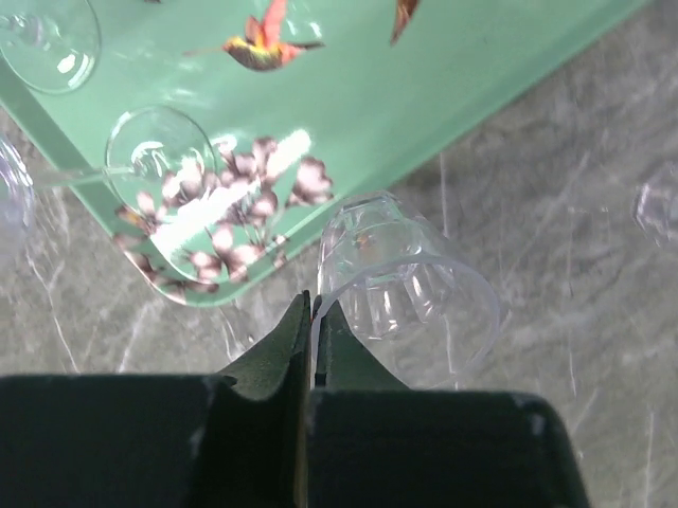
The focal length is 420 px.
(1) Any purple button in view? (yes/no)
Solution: no
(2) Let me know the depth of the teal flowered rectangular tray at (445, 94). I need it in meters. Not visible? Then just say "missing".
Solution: 0.235 m
